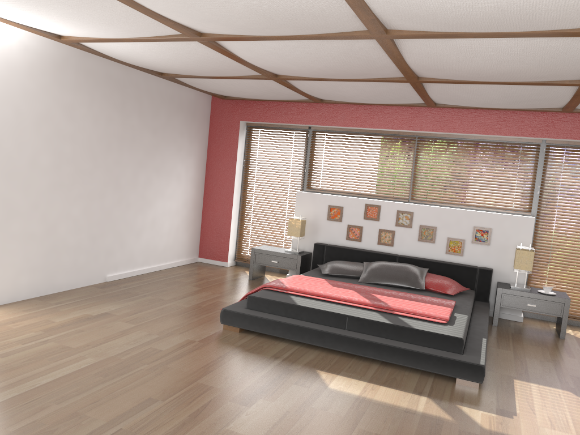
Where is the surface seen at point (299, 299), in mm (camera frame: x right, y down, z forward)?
(84, 735, 4510)

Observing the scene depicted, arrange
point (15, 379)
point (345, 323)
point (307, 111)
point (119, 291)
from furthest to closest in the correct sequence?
1. point (307, 111)
2. point (119, 291)
3. point (345, 323)
4. point (15, 379)

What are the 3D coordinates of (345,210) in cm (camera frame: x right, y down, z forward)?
(72, -9, 648)

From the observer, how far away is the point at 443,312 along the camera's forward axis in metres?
4.32

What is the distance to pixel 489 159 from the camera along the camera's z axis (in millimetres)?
6070

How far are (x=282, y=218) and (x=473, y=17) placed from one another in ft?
15.5

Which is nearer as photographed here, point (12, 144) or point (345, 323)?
point (345, 323)

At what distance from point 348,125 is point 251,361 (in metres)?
3.74

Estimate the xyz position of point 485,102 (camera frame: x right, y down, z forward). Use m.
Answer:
(1.95, -1.15, 5.01)

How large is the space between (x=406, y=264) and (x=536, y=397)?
221cm

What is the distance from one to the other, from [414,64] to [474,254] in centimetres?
282

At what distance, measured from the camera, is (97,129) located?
531 centimetres

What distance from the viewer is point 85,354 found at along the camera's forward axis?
3.58 m

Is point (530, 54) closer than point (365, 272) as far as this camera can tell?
Yes

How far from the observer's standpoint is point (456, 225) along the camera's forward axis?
5.97m

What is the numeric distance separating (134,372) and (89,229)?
2.50m

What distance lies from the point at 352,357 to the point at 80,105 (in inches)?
142

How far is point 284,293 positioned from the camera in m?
4.67

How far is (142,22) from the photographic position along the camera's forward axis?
3496mm

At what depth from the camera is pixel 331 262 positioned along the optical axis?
5.87 metres

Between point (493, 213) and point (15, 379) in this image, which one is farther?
point (493, 213)

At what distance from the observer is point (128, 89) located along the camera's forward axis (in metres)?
5.68

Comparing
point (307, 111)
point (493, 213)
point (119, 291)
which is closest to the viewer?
point (119, 291)
